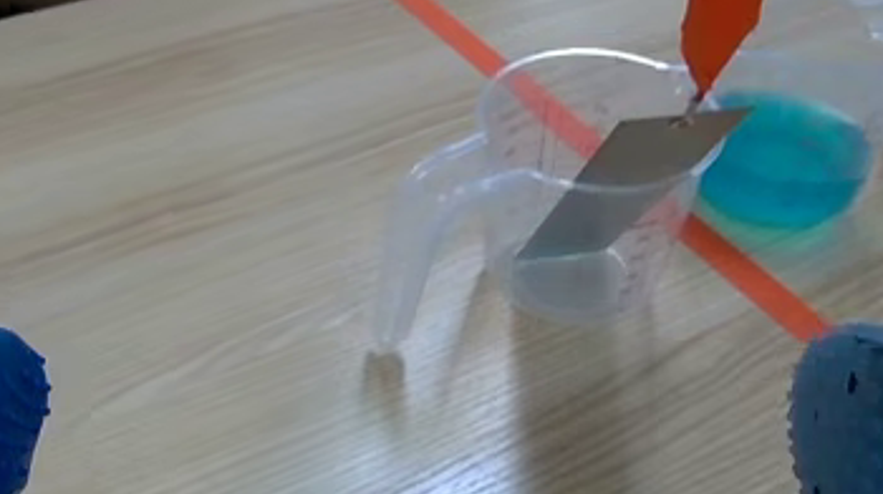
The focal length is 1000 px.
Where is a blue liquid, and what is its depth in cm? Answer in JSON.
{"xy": [790, 170], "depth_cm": 44.3}
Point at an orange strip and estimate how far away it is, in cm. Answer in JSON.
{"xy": [763, 288], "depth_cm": 44.3}
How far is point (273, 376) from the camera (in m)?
0.405
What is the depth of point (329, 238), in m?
0.464
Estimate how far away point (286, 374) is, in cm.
40.6
